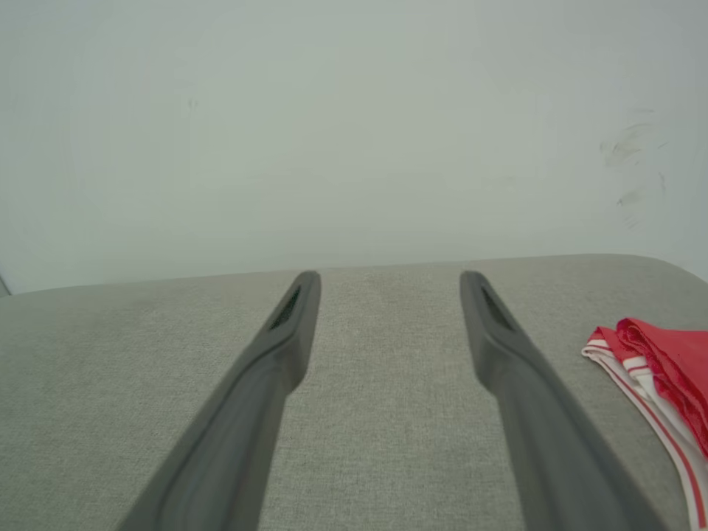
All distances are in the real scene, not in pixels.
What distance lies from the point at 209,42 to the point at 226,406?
0.712m

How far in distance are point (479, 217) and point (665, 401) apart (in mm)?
468

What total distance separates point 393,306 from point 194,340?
8.33 inches

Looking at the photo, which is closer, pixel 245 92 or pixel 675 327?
pixel 675 327

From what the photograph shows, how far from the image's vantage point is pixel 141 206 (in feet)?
2.566

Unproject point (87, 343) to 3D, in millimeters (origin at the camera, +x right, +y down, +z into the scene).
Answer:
(-295, 86, 418)

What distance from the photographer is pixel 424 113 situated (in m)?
0.595

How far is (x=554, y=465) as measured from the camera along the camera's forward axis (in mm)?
58

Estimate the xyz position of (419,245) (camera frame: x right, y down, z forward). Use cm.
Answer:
(12.8, -4.1, 70.0)

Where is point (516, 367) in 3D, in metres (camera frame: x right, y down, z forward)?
(0.034, 0.022, 0.074)

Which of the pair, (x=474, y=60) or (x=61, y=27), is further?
(x=61, y=27)

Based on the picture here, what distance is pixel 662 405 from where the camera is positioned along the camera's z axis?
0.224 m

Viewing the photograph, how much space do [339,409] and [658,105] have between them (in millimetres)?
663

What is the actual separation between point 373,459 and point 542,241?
56.9 centimetres

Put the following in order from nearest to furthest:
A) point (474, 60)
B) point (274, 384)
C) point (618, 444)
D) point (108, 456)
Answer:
1. point (274, 384)
2. point (618, 444)
3. point (108, 456)
4. point (474, 60)

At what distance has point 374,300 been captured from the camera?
0.413 m

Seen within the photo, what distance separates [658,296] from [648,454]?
22.4 centimetres

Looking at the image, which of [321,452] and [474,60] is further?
[474,60]

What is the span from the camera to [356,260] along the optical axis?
2.419 feet

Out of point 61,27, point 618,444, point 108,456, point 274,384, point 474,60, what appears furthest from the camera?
point 61,27

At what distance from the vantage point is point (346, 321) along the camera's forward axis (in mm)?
378

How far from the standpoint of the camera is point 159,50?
2.084ft

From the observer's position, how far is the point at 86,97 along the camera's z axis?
0.698m
